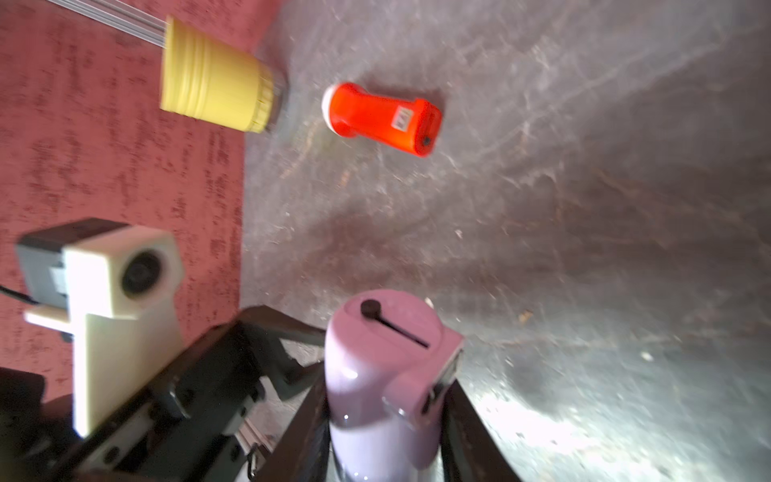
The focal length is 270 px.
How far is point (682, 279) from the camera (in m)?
0.119
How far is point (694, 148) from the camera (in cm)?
11.8
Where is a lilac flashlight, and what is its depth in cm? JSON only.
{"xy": [392, 350], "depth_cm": 6.7}
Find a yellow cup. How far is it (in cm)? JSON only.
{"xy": [215, 81], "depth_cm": 37.4}
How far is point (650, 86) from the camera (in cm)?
12.9
